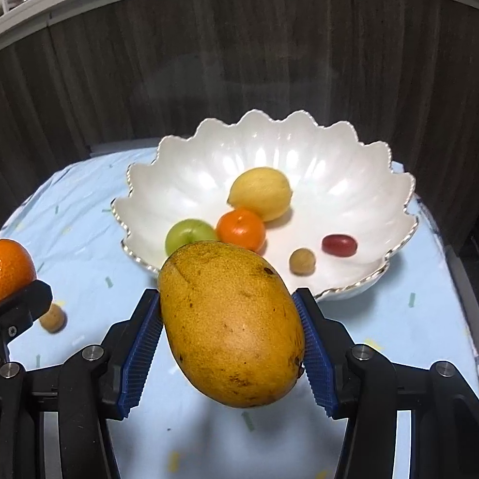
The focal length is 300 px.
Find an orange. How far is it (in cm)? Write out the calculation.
Pixel: (239, 226)
Endpoints: (218, 220), (264, 235)
Apparent size = sqrt((264 - 218)**2 + (235 - 220)**2) = 48 px
True size ~ 4.3 cm
Depth = focal length * true size / apparent size = 300 * 4.3 / 48 = 26.9 cm
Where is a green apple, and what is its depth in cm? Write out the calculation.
Pixel: (188, 231)
Endpoints: (165, 241), (211, 226)
Apparent size = sqrt((211 - 165)**2 + (241 - 226)**2) = 48 px
True size ~ 4.2 cm
Depth = focal length * true size / apparent size = 300 * 4.2 / 48 = 26.2 cm
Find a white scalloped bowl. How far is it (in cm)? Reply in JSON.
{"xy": [347, 187], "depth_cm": 31.7}
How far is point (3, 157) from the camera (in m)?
0.698
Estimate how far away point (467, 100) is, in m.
0.433
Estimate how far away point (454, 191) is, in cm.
58.5
